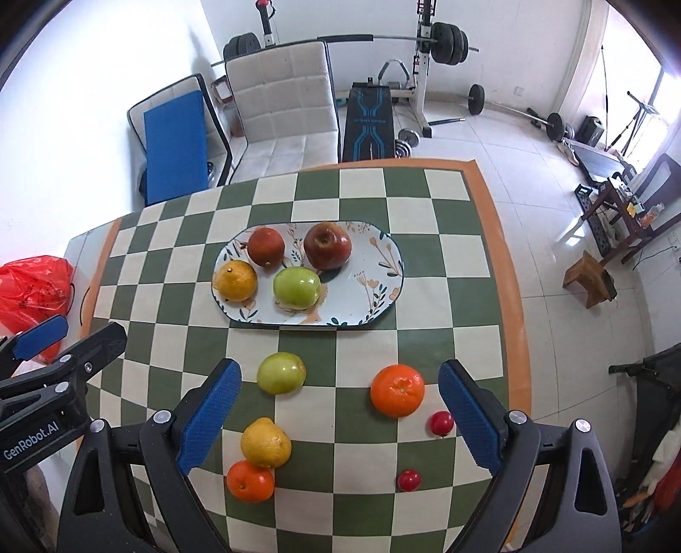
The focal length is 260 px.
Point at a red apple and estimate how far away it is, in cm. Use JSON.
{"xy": [328, 246], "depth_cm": 32.4}
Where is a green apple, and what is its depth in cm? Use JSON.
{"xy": [281, 373], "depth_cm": 28.6}
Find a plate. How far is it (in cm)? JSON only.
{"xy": [383, 272], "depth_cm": 35.7}
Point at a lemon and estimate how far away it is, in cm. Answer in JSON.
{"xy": [265, 443], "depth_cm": 24.8}
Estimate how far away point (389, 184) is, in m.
0.431
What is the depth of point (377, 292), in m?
0.349
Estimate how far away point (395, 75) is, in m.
1.457
